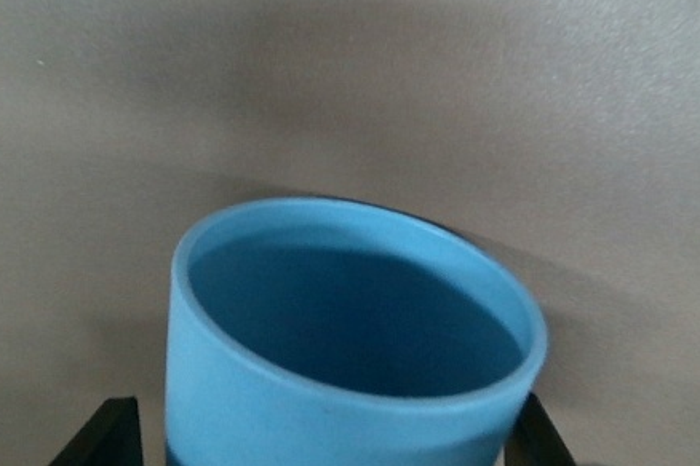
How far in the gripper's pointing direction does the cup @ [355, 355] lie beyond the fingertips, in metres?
0.006 m
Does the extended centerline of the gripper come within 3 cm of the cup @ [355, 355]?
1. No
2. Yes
2.
